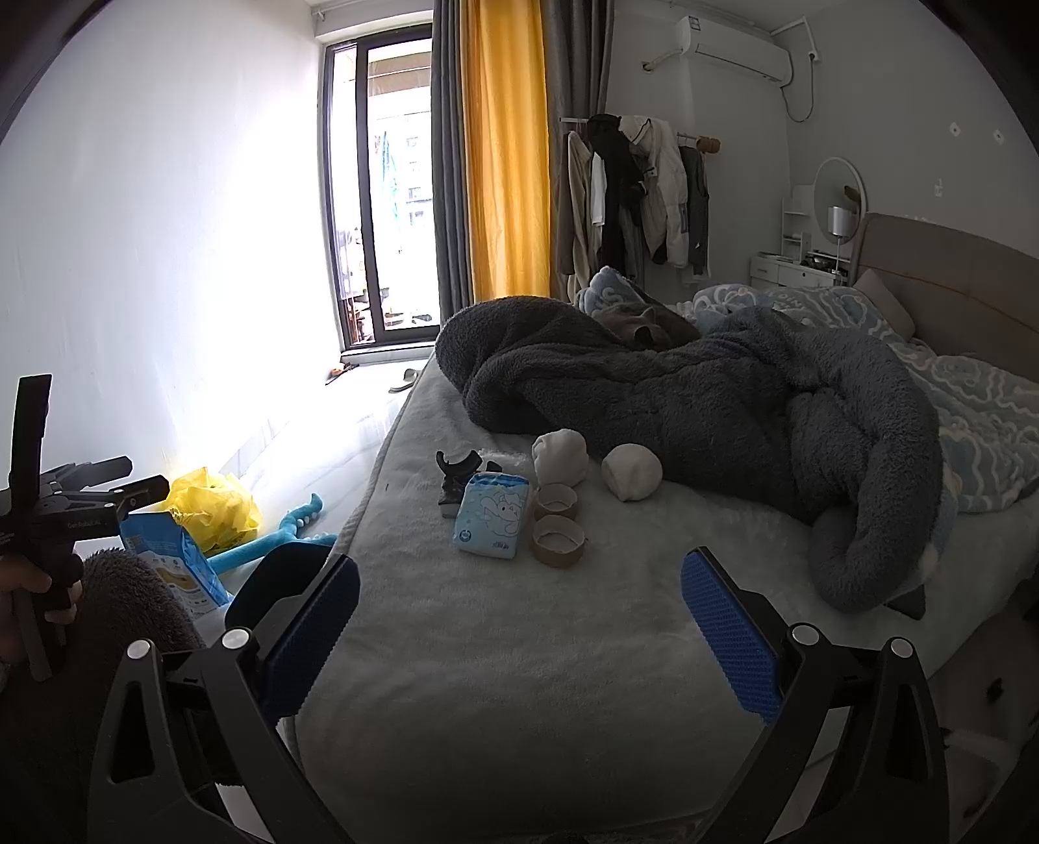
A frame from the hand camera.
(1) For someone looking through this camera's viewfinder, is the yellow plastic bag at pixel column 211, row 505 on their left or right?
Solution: Left.
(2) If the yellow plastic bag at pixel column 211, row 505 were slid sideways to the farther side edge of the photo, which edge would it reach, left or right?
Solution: Right.
